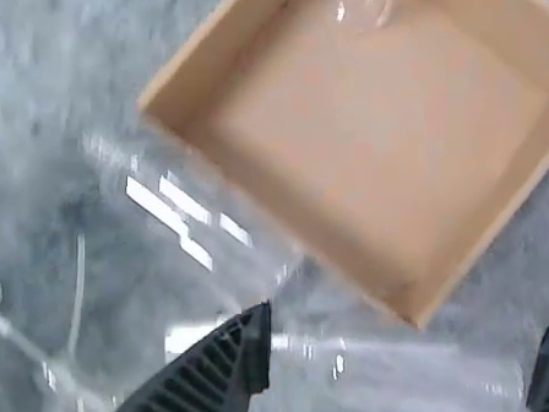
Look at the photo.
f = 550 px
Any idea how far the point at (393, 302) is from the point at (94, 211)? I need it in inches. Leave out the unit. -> 6.4
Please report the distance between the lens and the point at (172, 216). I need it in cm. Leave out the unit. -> 29.6
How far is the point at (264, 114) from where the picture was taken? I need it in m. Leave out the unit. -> 0.306
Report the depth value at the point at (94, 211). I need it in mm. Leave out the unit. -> 303
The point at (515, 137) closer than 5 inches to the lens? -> nope
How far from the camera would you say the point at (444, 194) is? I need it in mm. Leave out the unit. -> 290
